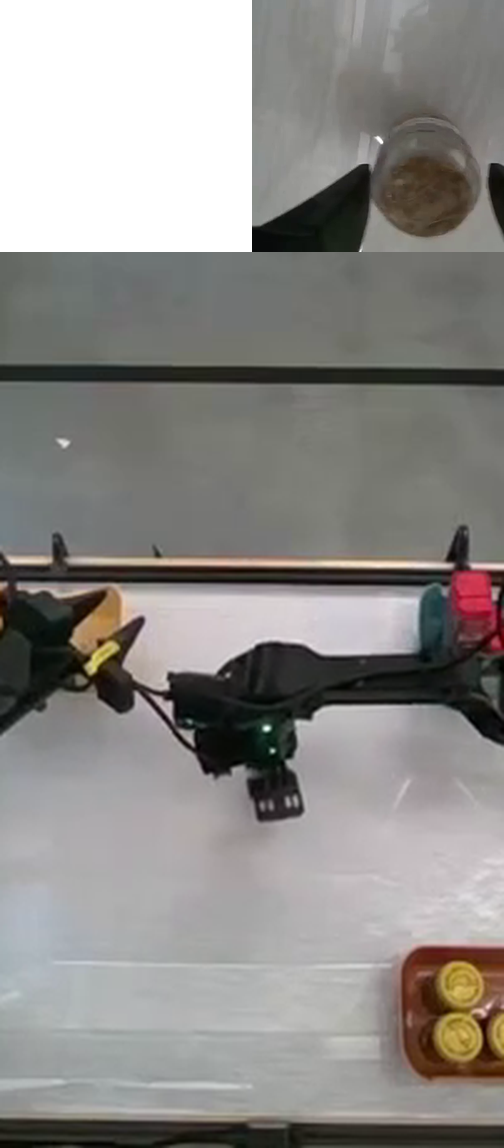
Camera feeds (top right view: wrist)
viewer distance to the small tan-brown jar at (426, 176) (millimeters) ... 92
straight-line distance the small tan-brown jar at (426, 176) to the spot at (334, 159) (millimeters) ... 78
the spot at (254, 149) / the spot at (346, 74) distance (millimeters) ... 73
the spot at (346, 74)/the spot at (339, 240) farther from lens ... spot at (346, 74)
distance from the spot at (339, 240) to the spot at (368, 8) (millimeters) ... 106
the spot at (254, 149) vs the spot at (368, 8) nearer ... spot at (368, 8)
